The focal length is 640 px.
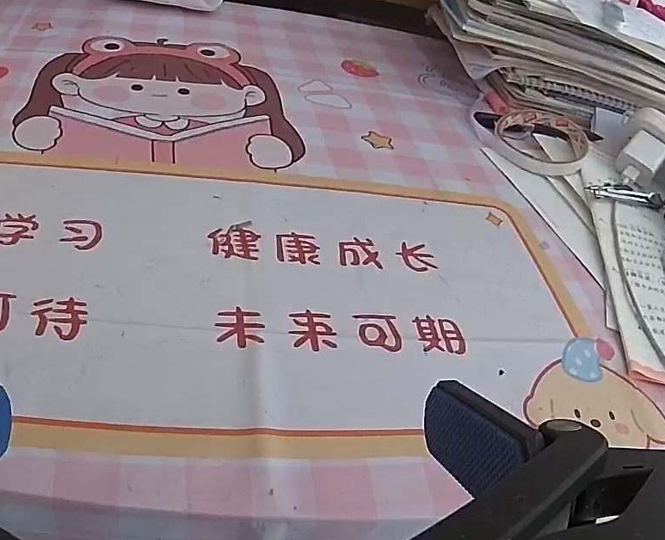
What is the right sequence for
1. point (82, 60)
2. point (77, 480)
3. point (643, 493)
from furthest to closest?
1. point (82, 60)
2. point (77, 480)
3. point (643, 493)

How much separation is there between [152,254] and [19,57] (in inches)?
10.73

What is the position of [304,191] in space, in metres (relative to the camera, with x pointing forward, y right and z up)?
(0.421, -0.018, 0.052)

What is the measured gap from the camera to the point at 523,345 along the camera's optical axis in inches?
14.28

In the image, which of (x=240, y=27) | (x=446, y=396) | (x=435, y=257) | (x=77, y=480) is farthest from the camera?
(x=240, y=27)

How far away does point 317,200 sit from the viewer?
16.45 inches

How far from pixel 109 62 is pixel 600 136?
47.3cm

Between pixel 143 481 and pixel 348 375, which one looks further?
pixel 348 375

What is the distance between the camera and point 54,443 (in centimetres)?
24.0

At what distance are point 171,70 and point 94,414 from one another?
1.140 ft

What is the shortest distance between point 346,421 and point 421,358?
6.3 centimetres

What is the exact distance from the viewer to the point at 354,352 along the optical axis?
0.33 metres

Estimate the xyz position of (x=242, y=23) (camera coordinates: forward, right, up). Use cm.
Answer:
(63.3, -8.9, 25.8)

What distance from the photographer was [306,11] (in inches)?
28.30

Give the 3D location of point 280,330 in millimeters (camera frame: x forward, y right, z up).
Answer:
(324, -26, -31)

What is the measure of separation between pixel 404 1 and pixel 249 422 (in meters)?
0.62

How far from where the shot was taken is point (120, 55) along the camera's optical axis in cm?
51.3

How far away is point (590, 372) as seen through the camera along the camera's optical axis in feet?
1.18

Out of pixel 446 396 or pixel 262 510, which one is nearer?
pixel 446 396

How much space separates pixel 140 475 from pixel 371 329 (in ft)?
0.48

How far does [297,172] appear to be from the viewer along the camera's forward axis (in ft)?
1.43

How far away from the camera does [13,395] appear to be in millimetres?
250
